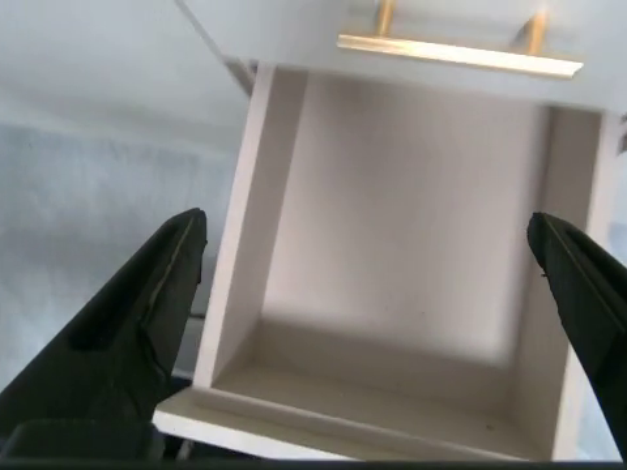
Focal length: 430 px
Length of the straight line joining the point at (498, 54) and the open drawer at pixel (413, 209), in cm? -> 30.1 centimeters
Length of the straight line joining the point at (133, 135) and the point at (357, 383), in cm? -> 59.3 centimeters
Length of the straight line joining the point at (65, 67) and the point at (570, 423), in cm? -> 65.0 centimeters
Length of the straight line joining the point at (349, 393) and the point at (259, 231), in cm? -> 21.7 centimeters
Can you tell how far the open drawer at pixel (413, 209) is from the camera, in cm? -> 55.1 centimeters
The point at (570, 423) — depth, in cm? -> 38.2 centimeters
